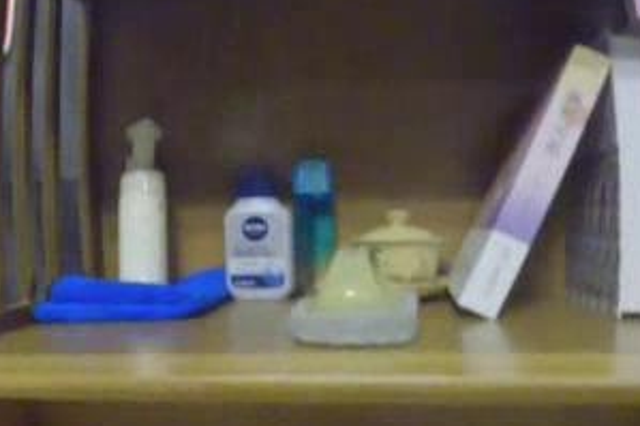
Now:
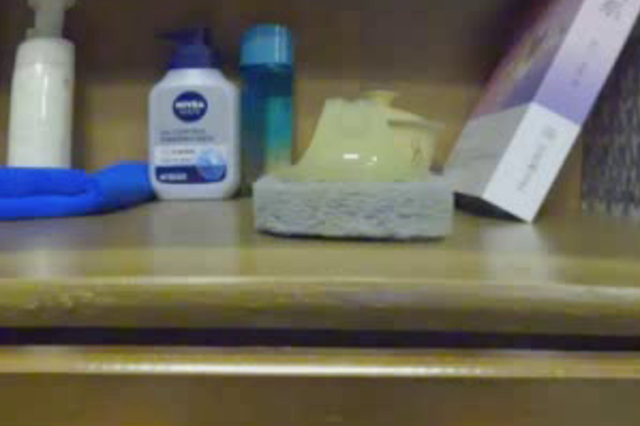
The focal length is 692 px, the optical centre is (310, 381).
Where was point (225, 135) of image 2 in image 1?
[283, 251]
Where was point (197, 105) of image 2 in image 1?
[261, 227]
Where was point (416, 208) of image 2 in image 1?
[386, 327]
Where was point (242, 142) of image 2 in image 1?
[296, 256]
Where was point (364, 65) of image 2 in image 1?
[389, 186]
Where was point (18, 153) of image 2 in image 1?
[127, 265]
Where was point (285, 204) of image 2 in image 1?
[307, 324]
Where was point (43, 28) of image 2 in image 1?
[139, 161]
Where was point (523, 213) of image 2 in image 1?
[489, 314]
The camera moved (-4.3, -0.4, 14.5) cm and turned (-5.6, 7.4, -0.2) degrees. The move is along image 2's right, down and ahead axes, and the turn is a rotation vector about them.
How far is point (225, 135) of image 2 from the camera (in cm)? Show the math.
Match in image 1: (283, 251)
Lens distortion: too large to triangulate
Depth ≈ 42.2 cm
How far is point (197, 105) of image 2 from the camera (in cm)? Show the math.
Match in image 1: (261, 227)
Lens distortion: too large to triangulate
Depth ≈ 40.9 cm
